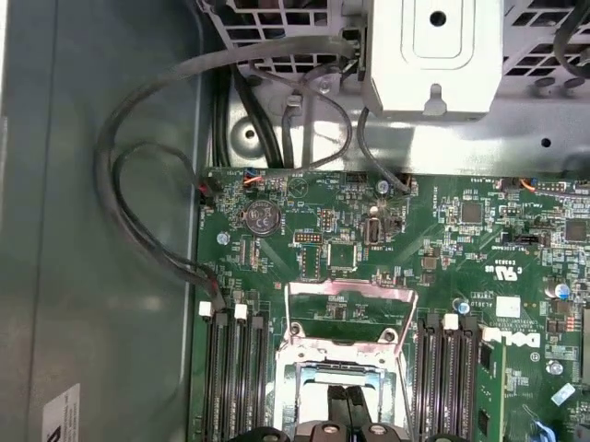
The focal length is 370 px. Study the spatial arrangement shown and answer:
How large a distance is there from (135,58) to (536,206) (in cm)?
22.2

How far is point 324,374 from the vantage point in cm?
21.0

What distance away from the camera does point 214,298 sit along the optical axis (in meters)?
0.201

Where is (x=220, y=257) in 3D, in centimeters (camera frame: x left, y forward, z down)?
(4.6, 22.5, 2.0)

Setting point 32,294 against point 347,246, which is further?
point 347,246

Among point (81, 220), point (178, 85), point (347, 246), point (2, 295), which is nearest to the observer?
point (2, 295)

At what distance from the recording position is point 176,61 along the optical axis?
191 millimetres

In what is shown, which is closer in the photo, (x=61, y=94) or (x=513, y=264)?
(x=61, y=94)

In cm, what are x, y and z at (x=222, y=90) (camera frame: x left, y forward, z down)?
(4.8, 24.4, -8.9)

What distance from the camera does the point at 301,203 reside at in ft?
0.727

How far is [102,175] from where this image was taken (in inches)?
4.93

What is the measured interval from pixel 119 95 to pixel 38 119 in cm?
4.5

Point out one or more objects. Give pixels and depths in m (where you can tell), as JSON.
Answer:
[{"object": "metal drive cage", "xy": [433, 56], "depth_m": 0.137}, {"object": "thin wire locking lever", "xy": [403, 380]}, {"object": "silvery cpu cover", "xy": [300, 354], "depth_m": 0.212}]

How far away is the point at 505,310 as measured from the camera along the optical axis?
0.683 feet

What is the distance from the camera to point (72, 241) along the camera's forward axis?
119mm

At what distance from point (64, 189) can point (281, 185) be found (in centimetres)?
12.8

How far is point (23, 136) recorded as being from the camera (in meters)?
0.098

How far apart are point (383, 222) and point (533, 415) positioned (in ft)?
0.455
